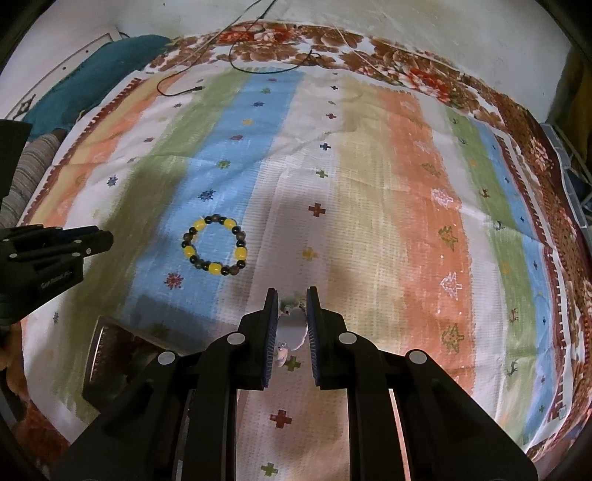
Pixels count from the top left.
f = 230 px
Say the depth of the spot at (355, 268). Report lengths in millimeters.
~239 millimeters
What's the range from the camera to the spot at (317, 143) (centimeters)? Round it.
~32 centimeters
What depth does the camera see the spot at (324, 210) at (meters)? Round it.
~0.27 meters
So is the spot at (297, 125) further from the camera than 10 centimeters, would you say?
yes
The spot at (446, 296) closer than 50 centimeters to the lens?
yes
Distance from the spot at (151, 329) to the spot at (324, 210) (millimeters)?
~243 millimeters
